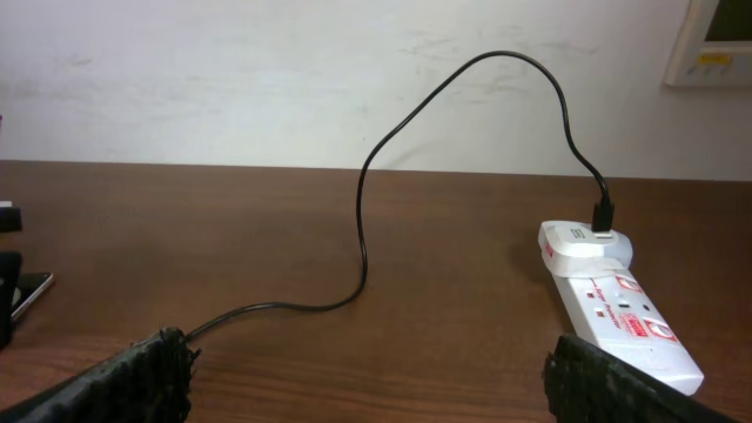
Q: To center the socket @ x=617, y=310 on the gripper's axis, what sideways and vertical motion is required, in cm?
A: The in-plane displacement from the gripper axis to the socket @ x=617, y=310 amounts to 18.9 centimeters right and 12.1 centimeters down.
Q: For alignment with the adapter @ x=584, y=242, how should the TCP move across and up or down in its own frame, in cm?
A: The gripper should go 18.6 centimeters right and 9.4 centimeters down.
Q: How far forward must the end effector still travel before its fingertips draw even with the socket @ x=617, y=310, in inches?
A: 6.5 inches.
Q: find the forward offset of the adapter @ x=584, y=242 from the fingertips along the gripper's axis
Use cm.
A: 22.3 centimeters forward.
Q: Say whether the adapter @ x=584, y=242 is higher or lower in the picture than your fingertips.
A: The adapter @ x=584, y=242 is higher in the picture.
